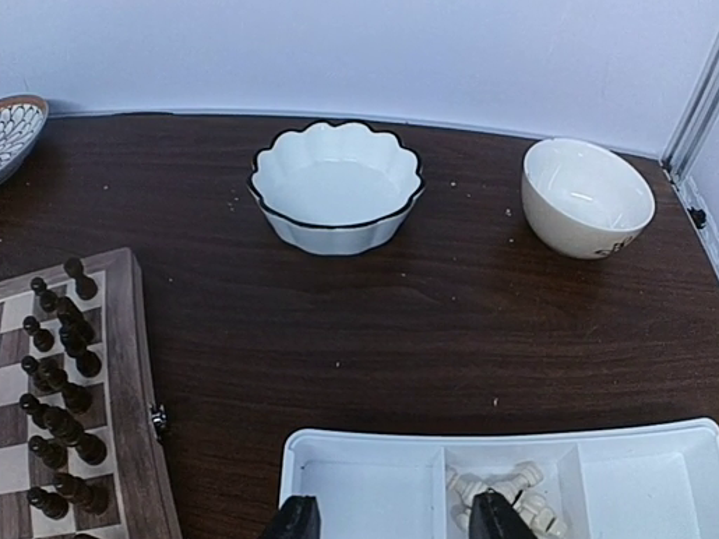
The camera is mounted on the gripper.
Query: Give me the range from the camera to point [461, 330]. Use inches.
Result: Looks like 13.0 inches.
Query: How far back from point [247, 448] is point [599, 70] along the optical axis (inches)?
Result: Approximately 7.3 inches.
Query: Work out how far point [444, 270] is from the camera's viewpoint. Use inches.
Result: That's 14.4 inches.
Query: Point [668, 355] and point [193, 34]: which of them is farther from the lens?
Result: point [193, 34]
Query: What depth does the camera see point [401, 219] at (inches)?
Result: Roughly 13.9 inches from the viewpoint.
